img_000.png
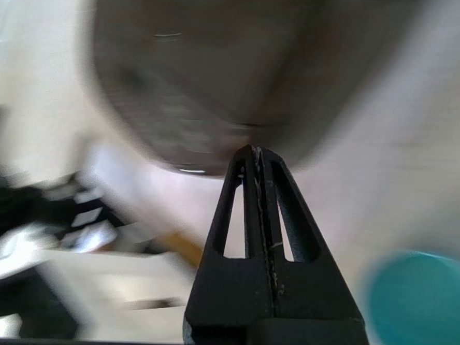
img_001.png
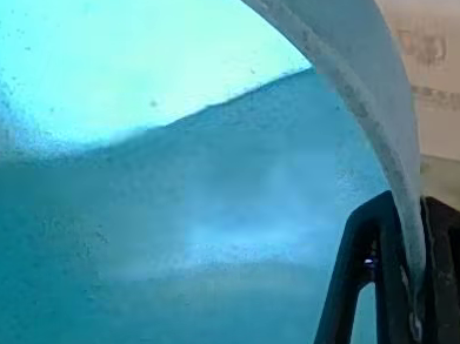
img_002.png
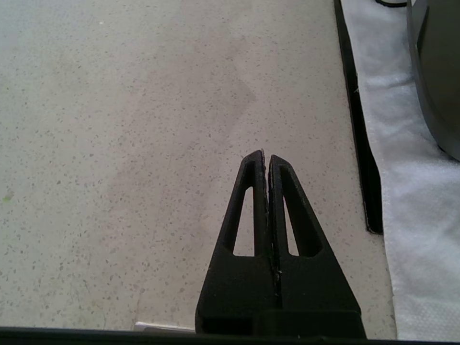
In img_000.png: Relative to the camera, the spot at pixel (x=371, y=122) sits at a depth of 36.1 centimeters.
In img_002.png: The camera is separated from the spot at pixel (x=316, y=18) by 49.3 centimeters.
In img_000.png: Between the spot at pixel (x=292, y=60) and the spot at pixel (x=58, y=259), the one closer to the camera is the spot at pixel (x=292, y=60).
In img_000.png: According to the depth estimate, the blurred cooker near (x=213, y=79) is 24.7 centimeters from the camera.
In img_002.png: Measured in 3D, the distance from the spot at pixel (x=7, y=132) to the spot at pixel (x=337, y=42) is 46.6 centimeters.
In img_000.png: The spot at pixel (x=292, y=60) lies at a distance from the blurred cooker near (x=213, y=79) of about 5.9 centimeters.
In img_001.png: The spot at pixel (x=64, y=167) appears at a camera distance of 16.0 centimeters.
